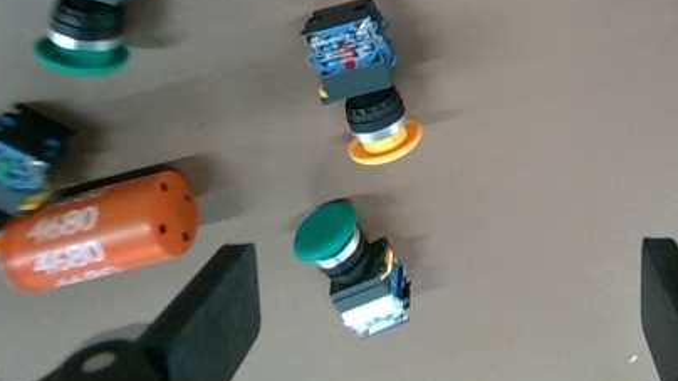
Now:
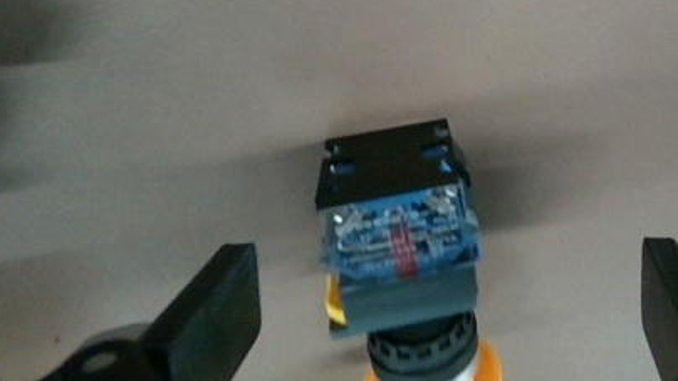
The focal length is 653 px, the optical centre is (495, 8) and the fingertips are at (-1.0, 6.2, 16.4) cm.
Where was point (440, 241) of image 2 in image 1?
[363, 49]
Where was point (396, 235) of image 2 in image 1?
[341, 47]
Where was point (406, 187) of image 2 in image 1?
[343, 21]
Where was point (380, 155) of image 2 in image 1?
[335, 12]
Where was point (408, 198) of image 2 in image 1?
[344, 27]
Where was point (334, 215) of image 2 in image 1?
[310, 38]
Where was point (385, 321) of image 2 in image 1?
[346, 94]
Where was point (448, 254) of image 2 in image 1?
[369, 56]
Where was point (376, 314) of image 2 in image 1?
[341, 90]
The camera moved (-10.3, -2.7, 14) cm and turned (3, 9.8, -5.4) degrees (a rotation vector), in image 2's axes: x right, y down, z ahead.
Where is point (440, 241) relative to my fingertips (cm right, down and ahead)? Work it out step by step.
Same point in image 1: (363, 49)
Lens distortion: small
Without the rotation = (363, 49) rotated by (-3, -9.8, 5.4) degrees = (235, 68)
Shift in x = 235 - 440 = -205 px
Pixels from centre = 235 - 495 = -260 px
Depth = (focal length * move right - pixels from centre * move ahead) / shift = (653 * (-10.3) - (-260) * 14) / (-205) = (-6725.9 - (-3640)) / (-205) = -3085.9 / (-205) = 15.1 cm
Right of the camera = (x - centre x) * depth / focal length = (440 - 495) * 15.1 / 653 = -1.3 cm
Down from the camera = (y - centre y) * depth / focal length = (241 - 8) * 15.1 / 653 = 5.4 cm
Offset = (right, down, depth) - fingertips = (-1.3, 5.4, 15.1) - (-1.0, 6.2, 16.4) = (-0.3, -0.8, -1.3) cm
Is that point where the fingertips would close? yes
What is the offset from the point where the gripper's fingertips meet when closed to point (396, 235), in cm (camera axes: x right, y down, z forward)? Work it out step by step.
Same point in image 1: (341, 47)
Lens distortion: small
Without the rotation = (341, 47) rotated by (-3, -9.8, 5.4) degrees = (211, 64)
Shift in x = 211 - 396 = -185 px
Pixels from centre = 211 - 495 = -284 px
Depth = (focal length * move right - pixels from centre * move ahead) / shift = (653 * (-10.3) - (-284) * 14) / (-185) = (-6725.9 - (-3976)) / (-185) = -2749.9 / (-185) = 14.9 cm
Right of the camera = (x - centre x) * depth / focal length = (396 - 495) * 14.9 / 653 = -2.3 cm
Down from the camera = (y - centre y) * depth / focal length = (235 - 8) * 14.9 / 653 = 5.2 cm
Offset = (right, down, depth) - fingertips = (-2.3, 5.2, 14.9) - (-1.0, 6.2, 16.4) = (-1.3, -1.0, -1.5) cm
Is that point where the fingertips would close? maybe
